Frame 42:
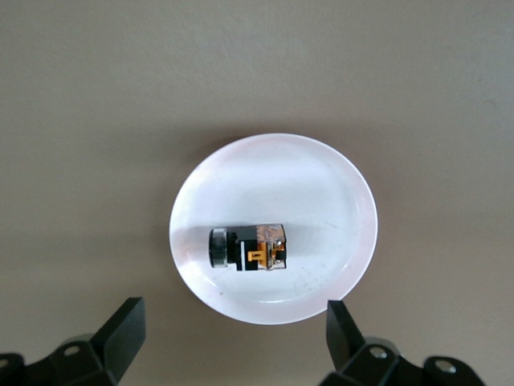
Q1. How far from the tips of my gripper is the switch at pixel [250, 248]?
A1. 97 mm

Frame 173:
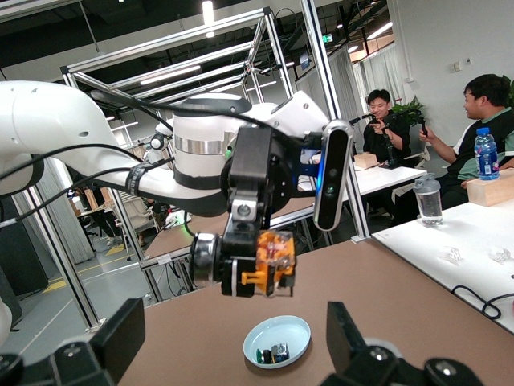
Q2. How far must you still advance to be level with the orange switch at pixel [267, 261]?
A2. 112 mm

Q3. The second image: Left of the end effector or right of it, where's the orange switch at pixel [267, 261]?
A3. Right

